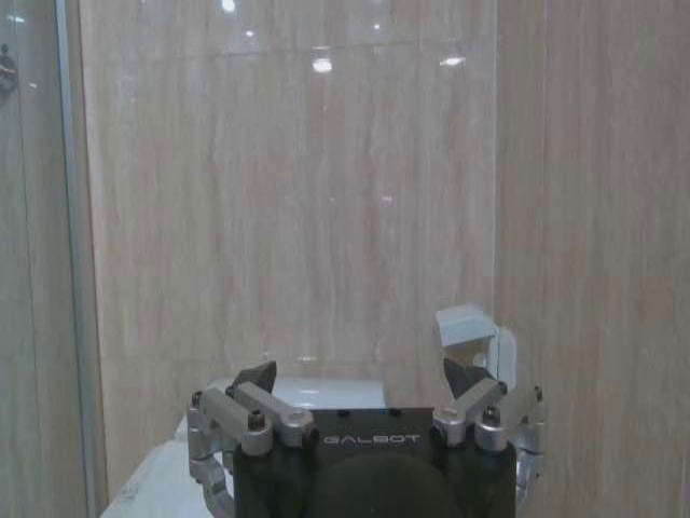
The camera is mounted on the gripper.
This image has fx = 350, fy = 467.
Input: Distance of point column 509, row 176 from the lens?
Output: Around 741 millimeters.
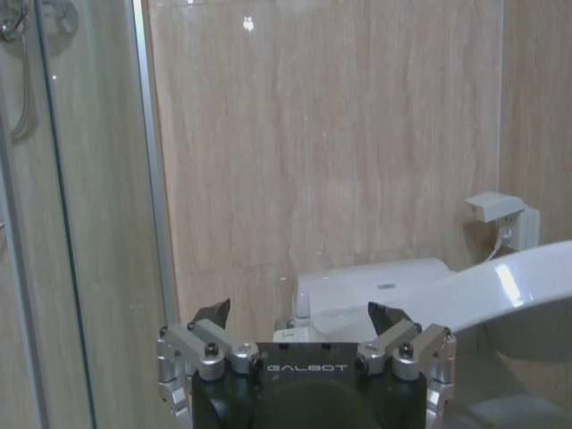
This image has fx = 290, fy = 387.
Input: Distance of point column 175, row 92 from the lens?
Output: Around 848 millimeters.
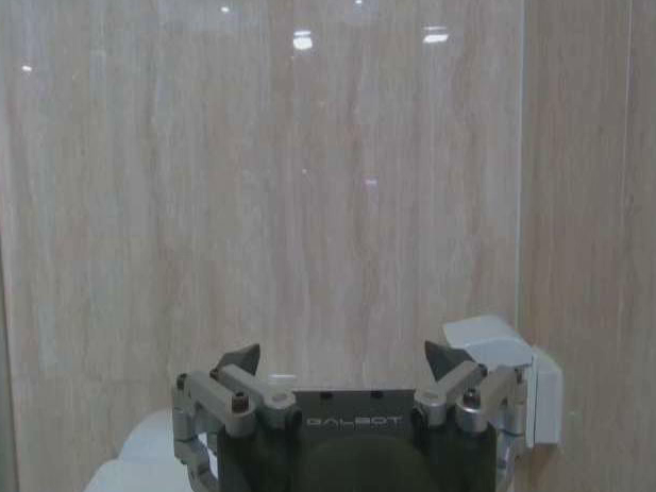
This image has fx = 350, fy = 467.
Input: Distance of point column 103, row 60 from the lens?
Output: Around 692 millimeters.
